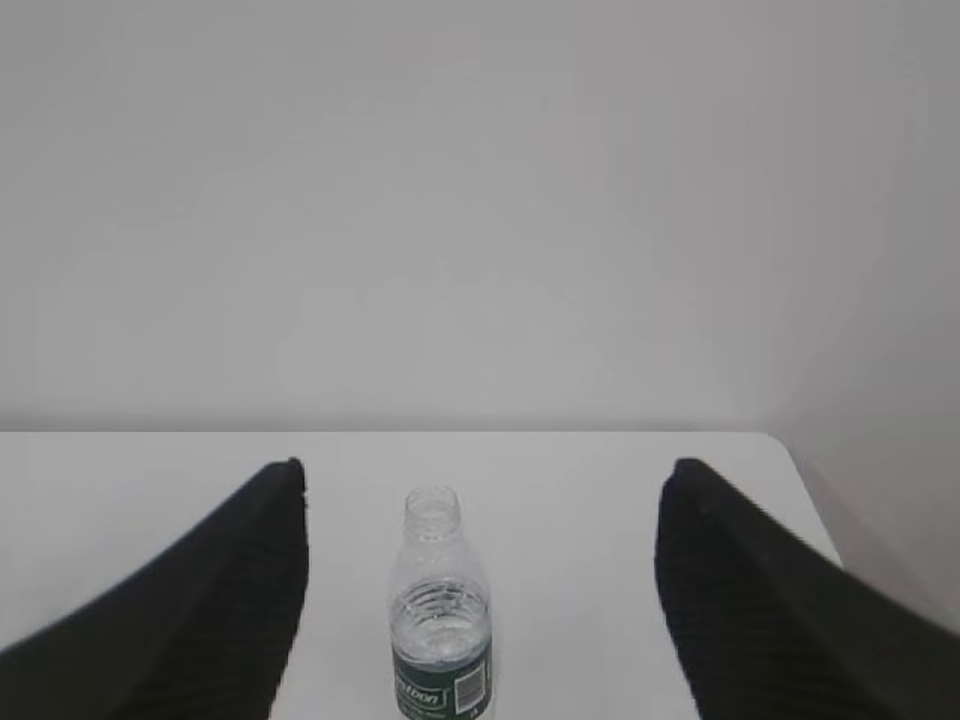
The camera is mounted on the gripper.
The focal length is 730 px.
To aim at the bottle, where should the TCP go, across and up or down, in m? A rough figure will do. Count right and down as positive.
(-0.02, +0.24)
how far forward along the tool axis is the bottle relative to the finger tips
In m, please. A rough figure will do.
0.21
